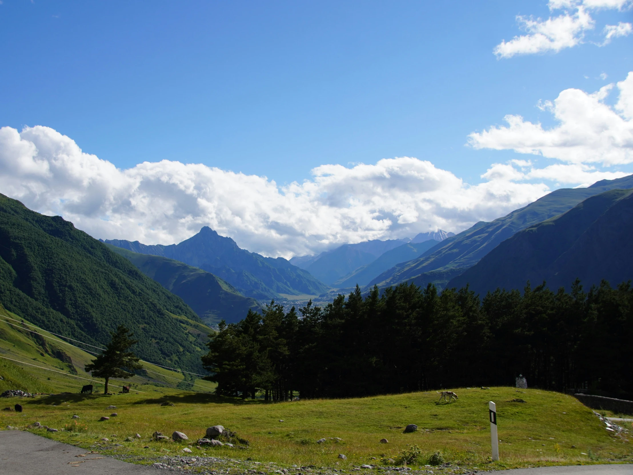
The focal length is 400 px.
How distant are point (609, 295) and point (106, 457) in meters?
90.3

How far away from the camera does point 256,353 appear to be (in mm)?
69125

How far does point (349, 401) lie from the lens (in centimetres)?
4459

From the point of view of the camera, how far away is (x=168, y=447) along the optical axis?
18453 millimetres

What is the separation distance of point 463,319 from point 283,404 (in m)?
42.4

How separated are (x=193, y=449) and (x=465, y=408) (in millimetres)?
28681

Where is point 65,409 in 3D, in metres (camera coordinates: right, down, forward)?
(-28.70, 19.64, 45.81)

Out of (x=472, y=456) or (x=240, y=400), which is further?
(x=240, y=400)

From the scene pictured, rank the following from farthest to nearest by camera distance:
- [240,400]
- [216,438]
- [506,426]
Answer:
[240,400], [506,426], [216,438]

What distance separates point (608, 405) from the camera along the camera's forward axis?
43.6 metres

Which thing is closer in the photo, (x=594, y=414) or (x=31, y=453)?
(x=31, y=453)

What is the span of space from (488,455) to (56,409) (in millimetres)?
46401

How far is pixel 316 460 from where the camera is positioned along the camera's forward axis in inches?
715

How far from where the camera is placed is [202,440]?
19922 mm

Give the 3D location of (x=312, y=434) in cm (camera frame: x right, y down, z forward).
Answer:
(-29, 1403, 2845)

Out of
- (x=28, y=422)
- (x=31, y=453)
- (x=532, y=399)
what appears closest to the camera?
(x=31, y=453)

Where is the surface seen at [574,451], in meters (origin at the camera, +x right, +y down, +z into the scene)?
(15.64, 12.97, 24.28)

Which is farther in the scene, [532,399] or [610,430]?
[532,399]

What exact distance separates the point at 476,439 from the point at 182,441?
18903mm

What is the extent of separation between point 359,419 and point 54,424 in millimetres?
23174

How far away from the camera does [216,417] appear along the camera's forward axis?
34.9 metres

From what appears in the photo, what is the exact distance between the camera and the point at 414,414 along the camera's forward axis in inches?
1441

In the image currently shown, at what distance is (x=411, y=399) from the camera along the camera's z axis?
4344 centimetres
